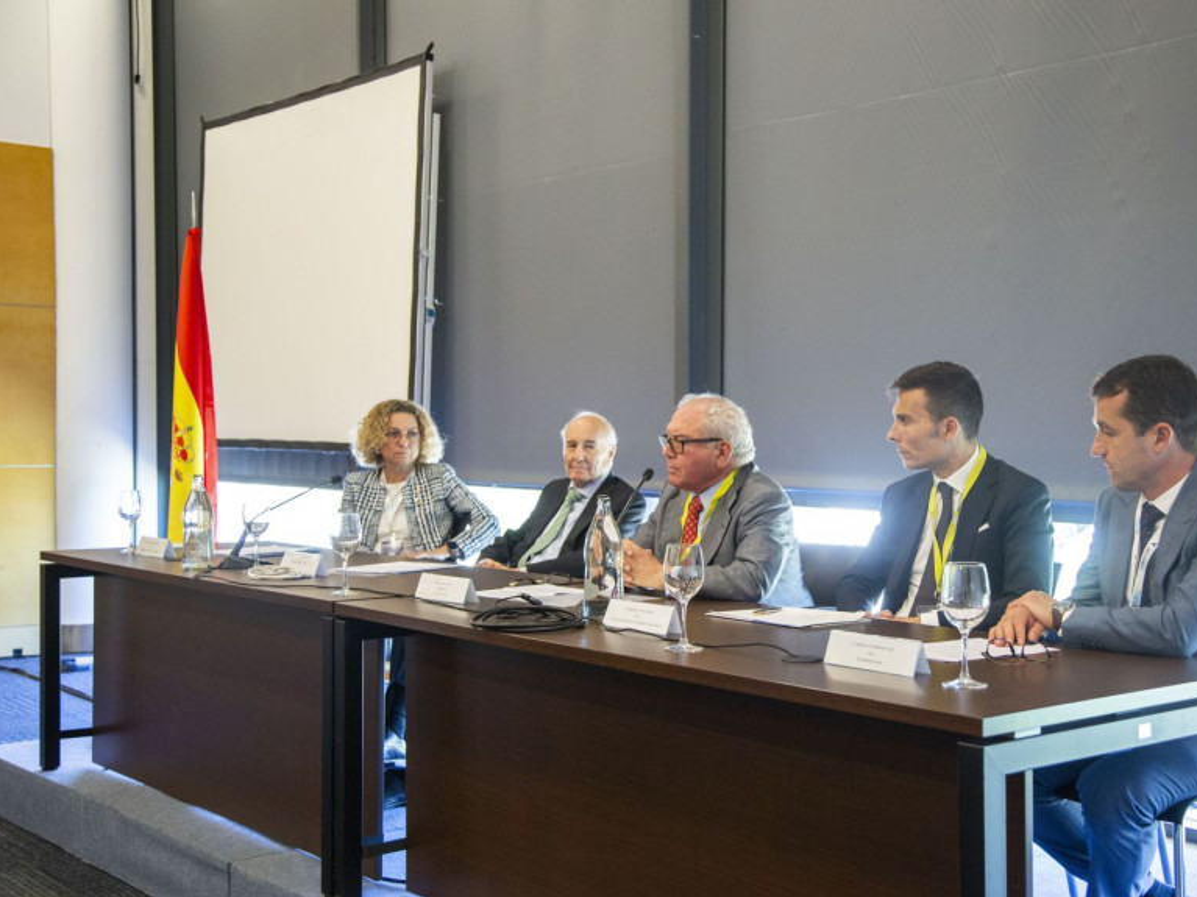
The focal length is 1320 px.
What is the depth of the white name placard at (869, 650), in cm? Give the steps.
Opposite edges: (825, 647), (927, 661)
Actual span ≈ 14.9 cm
Span in the image = √((927 - 825)² + (661 - 647)²) = 103 px
Depth = focal length · actual span / span in the image = 1320 · 14.9 / 103 = 191.0 cm
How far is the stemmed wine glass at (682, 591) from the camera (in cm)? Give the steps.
Opposite edges: (681, 543), (689, 653)
Actual span ≈ 17.7 cm
Span in the image = √((689 - 681)² + (653 - 543)²) = 110 px
Depth = focal length · actual span / span in the image = 1320 · 17.7 / 110 = 212.4 cm
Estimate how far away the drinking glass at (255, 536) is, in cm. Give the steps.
Opposite edges: (256, 510), (256, 565)
Actual span ≈ 14.1 cm
Span in the image = 565 - 510 = 55 px
Depth = focal length · actual span / span in the image = 1320 · 14.1 / 55 = 338.4 cm
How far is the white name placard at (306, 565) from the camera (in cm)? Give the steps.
Opposite edges: (280, 562), (326, 566)
Actual span ≈ 11.2 cm
Span in the image = √((326 - 280)² + (566 - 562)²) = 46 px
Depth = focal length · actual span / span in the image = 1320 · 11.2 / 46 = 321.4 cm
